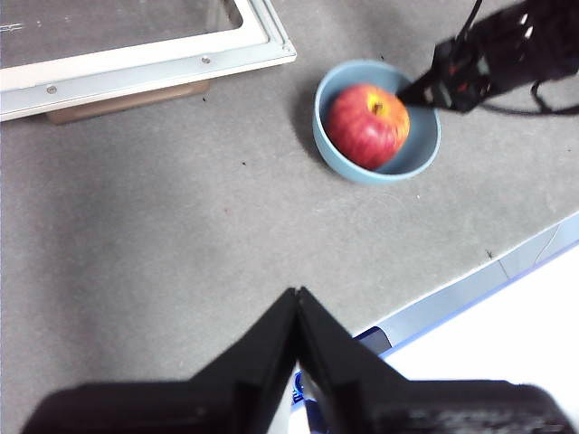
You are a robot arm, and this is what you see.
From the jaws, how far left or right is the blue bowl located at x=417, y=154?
114 mm right, approximately.
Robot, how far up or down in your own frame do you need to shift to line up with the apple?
Moving 21 mm up aligns it.
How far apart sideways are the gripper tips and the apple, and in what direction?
My estimate is 60 mm right.
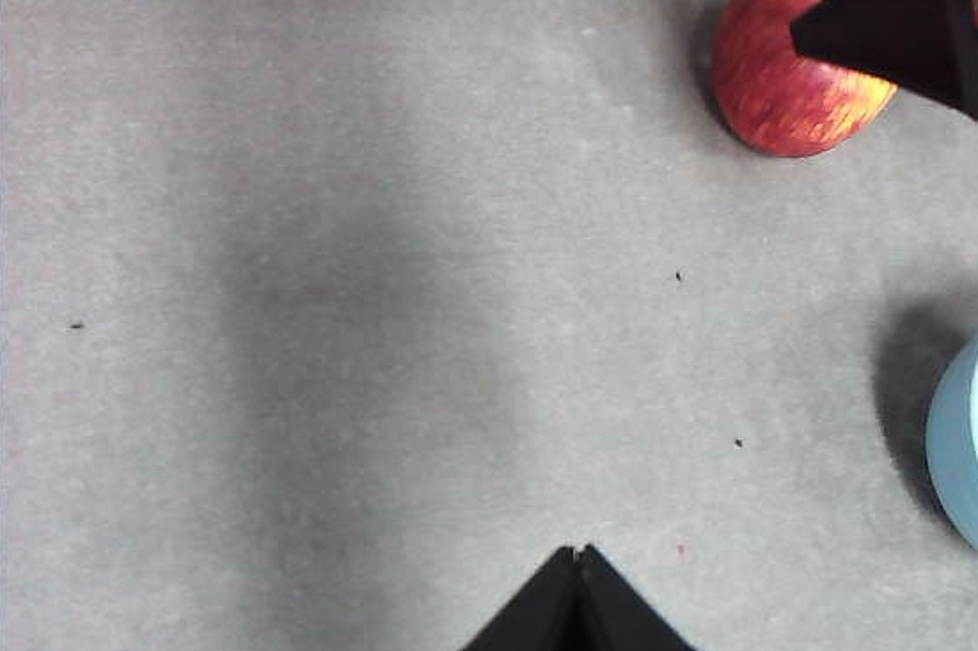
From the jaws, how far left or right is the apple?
83 mm right, approximately.
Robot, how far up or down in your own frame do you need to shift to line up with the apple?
Moving 72 mm up aligns it.
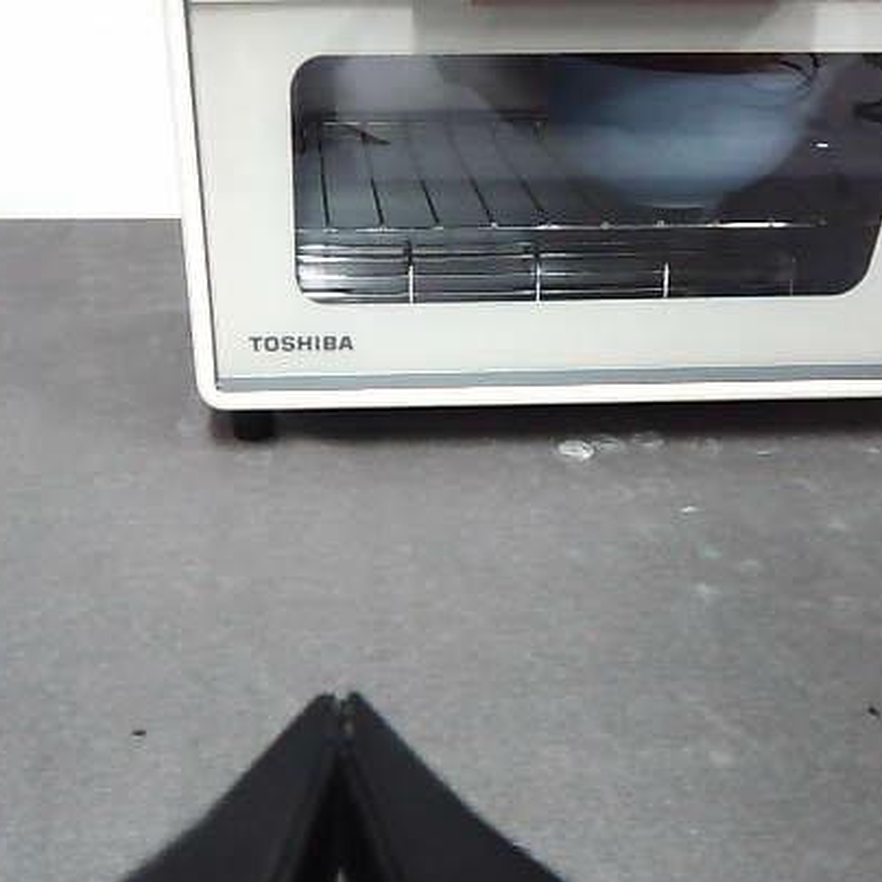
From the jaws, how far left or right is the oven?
128 mm right, approximately.
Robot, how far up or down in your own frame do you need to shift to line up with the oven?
Moving 60 mm up aligns it.
